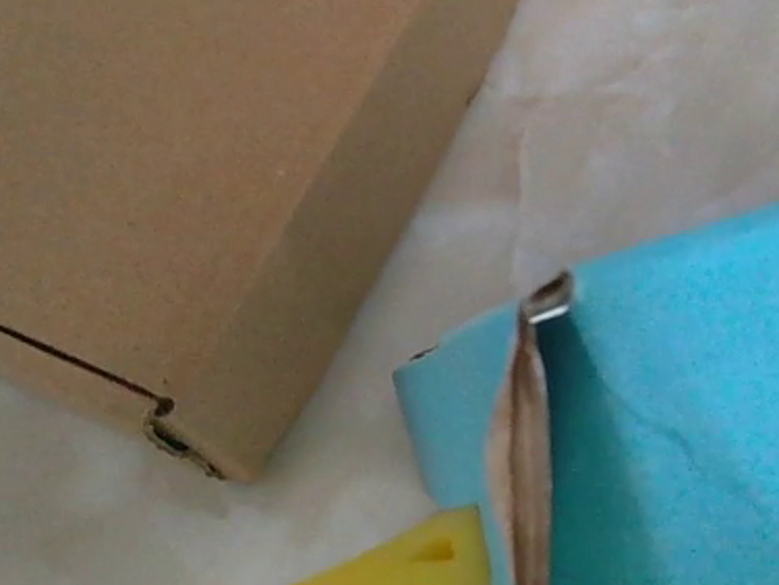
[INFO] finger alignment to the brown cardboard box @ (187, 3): left 6.2 cm, then up 4.8 cm
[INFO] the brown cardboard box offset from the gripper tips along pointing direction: 8.8 cm
